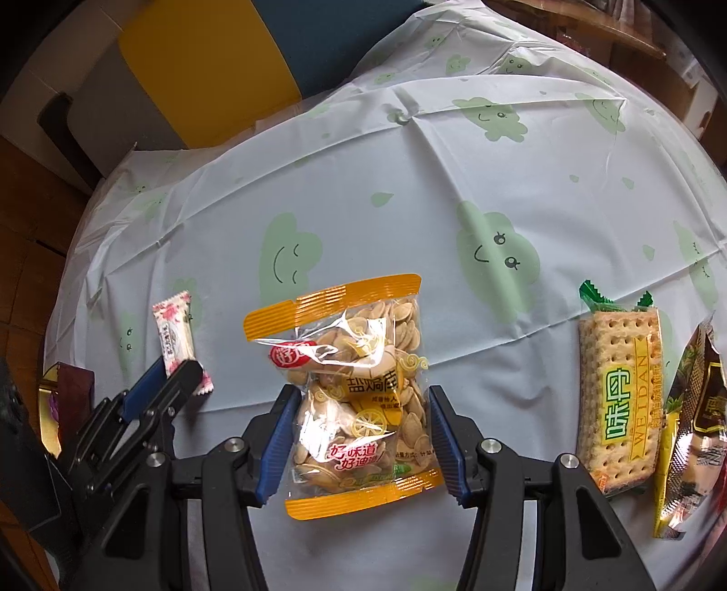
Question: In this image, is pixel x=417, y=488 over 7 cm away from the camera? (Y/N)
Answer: Y

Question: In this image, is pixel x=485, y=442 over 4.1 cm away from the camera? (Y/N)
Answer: Y

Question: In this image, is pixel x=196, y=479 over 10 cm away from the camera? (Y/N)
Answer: N

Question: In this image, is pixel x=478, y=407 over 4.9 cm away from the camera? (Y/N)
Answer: Y

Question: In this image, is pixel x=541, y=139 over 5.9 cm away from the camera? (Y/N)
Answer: Y

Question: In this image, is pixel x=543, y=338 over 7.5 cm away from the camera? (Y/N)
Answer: Y

